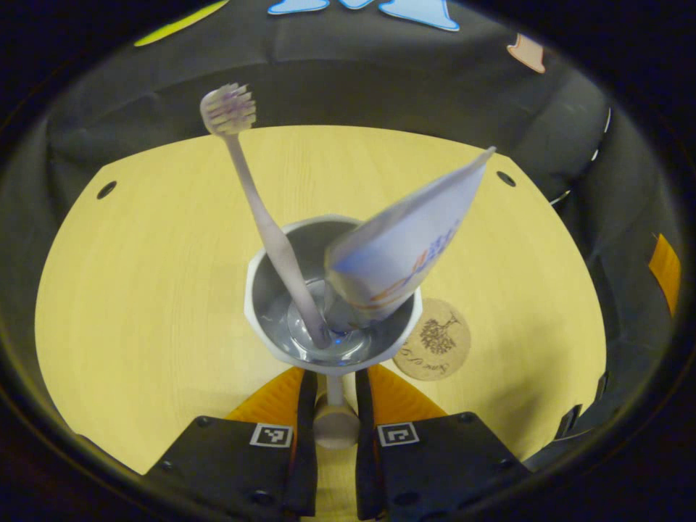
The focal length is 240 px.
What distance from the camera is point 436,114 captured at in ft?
1.335

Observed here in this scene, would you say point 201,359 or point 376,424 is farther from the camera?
point 201,359

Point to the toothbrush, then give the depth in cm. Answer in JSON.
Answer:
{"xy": [262, 217], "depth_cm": 9.5}

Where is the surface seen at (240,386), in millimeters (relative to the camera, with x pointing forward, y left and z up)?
(169, 99, -132)

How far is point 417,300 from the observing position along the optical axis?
0.338 ft

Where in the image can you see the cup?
(321, 292)

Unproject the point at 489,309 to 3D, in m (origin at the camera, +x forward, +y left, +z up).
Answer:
(0.252, -0.182, -0.068)

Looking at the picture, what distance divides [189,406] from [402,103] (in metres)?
0.661

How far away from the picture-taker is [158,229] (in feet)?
0.781

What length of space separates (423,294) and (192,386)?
10.60 inches

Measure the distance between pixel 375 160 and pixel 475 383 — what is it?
40.8 cm

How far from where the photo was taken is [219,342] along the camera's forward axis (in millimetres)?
187

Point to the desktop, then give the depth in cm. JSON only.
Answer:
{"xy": [147, 290], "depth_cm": 19.5}

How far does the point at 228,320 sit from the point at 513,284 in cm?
37.3

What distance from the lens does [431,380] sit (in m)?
0.198

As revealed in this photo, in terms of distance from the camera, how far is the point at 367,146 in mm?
397

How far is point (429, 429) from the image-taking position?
6.0 centimetres

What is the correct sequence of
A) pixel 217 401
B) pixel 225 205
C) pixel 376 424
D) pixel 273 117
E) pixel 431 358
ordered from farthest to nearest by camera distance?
pixel 273 117 > pixel 225 205 > pixel 431 358 > pixel 217 401 > pixel 376 424

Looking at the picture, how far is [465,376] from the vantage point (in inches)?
8.04

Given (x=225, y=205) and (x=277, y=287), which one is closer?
(x=277, y=287)

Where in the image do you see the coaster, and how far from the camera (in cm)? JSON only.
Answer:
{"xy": [433, 341], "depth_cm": 22.0}
